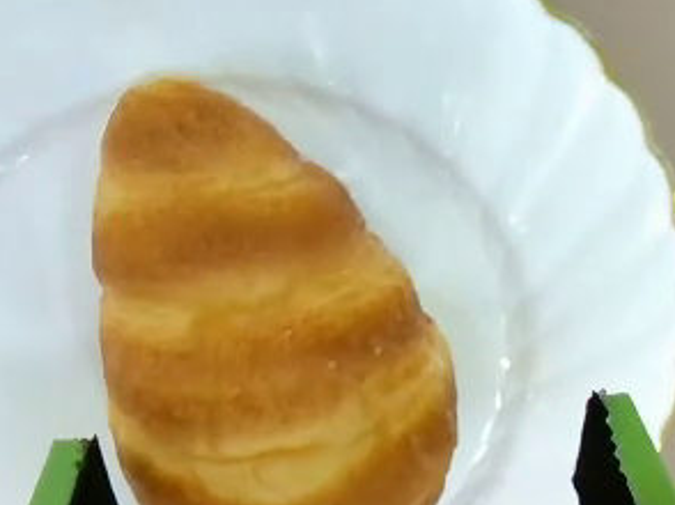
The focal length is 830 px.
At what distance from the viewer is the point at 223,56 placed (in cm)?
14.5

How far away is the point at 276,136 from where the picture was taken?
0.471 feet

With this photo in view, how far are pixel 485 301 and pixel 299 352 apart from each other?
5.2cm

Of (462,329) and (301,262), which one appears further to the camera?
(462,329)

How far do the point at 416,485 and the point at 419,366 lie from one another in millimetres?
22

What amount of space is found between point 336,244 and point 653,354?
3.55 inches

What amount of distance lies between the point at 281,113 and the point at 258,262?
0.100 feet

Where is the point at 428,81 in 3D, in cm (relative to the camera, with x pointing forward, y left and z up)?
(15.4, -1.7, 3.2)

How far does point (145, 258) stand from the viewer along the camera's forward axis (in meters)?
0.140

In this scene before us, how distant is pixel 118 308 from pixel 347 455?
48 mm

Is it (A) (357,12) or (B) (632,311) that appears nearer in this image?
(A) (357,12)

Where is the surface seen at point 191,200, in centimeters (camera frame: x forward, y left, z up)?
(13.8, 2.4, 0.9)

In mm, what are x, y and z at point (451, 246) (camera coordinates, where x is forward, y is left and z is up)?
(168, -23, 1)

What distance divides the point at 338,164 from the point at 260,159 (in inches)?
0.88

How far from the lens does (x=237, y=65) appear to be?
14.6 centimetres

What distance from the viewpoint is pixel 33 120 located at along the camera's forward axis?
14.3cm

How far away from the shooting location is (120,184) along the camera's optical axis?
14.0 cm

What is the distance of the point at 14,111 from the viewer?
0.141 meters

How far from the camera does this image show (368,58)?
0.150 m

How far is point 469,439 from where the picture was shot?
0.611ft

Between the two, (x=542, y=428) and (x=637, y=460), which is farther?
(x=542, y=428)
